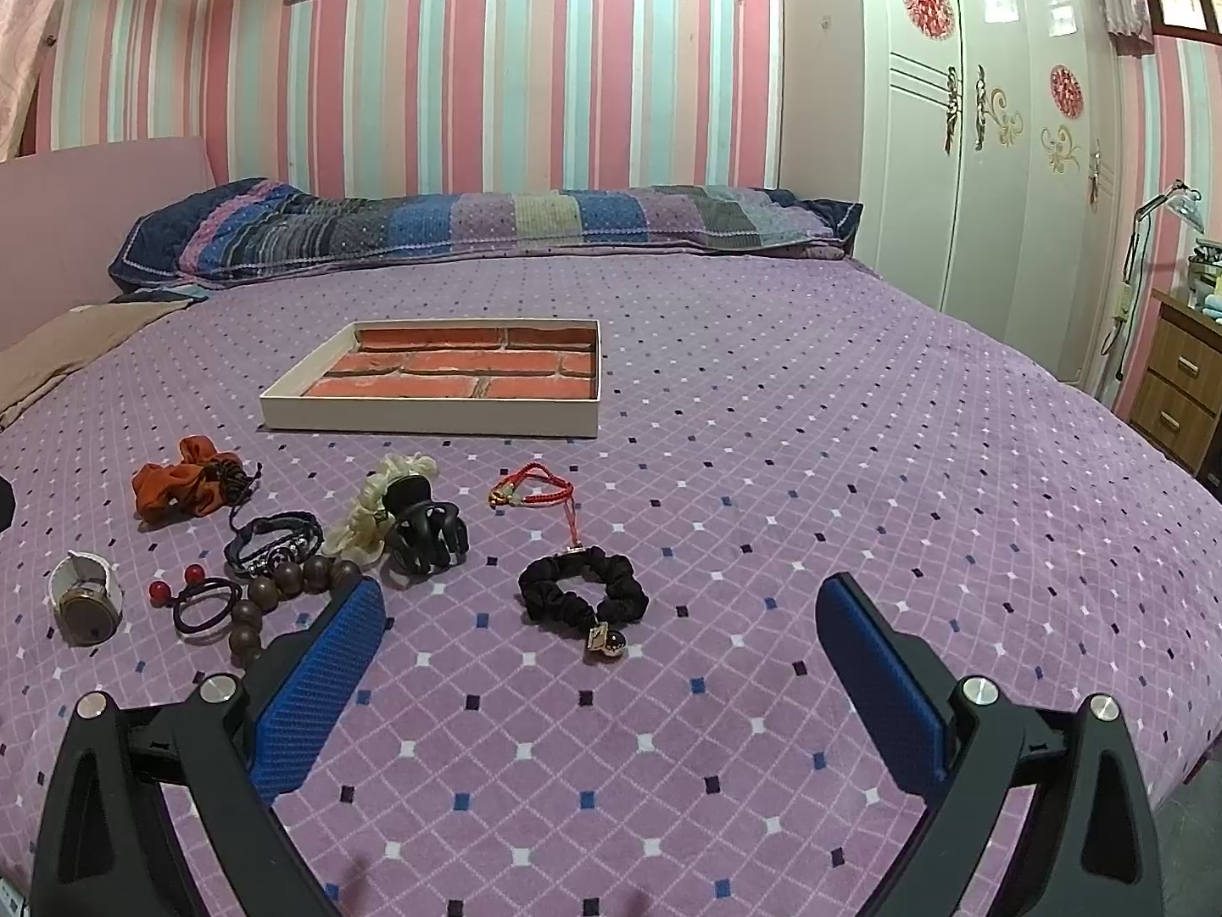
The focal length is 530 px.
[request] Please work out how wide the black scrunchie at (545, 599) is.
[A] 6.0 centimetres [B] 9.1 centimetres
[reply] A
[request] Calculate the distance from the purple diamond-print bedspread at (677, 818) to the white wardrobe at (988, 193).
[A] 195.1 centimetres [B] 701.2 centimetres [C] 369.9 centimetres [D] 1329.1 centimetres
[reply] A
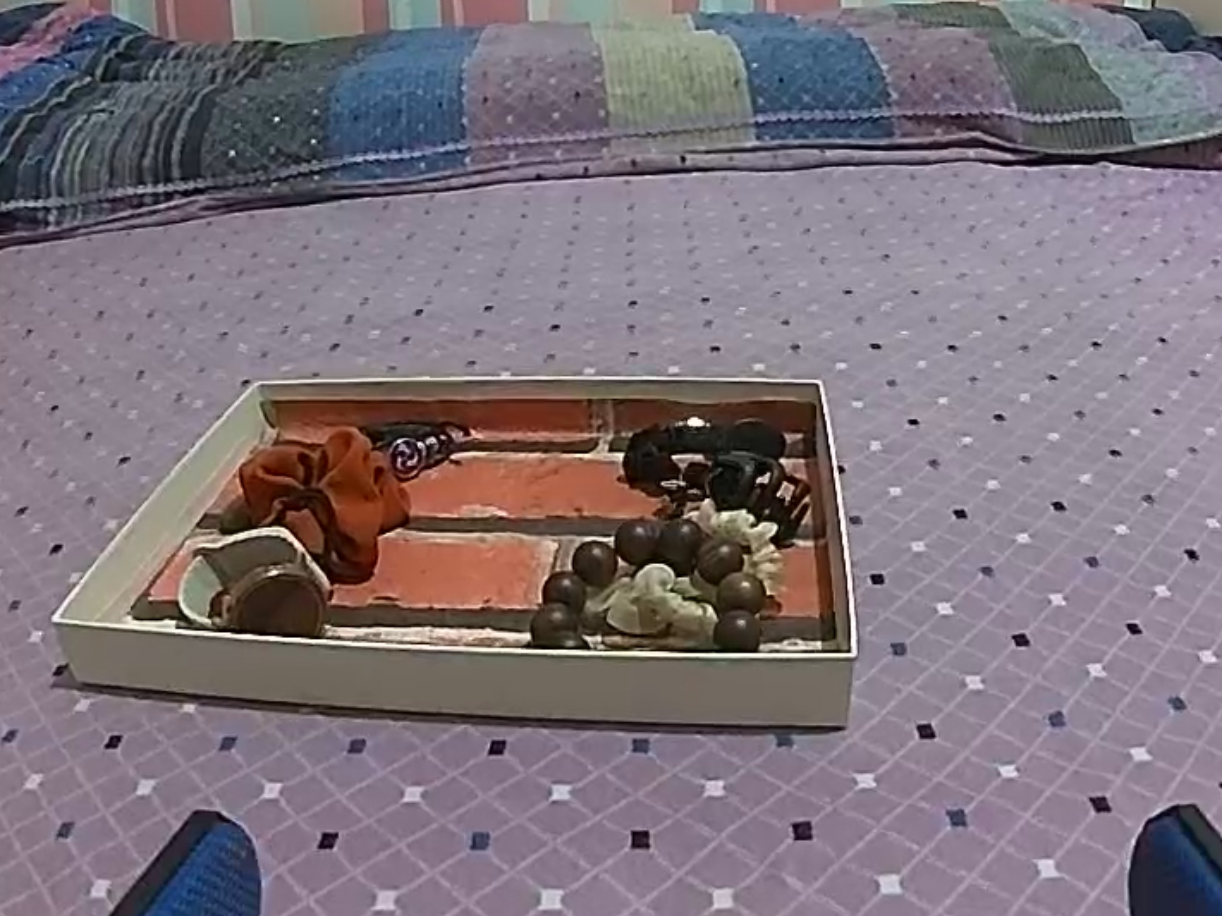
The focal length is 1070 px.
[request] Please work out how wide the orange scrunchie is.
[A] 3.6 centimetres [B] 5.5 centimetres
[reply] B
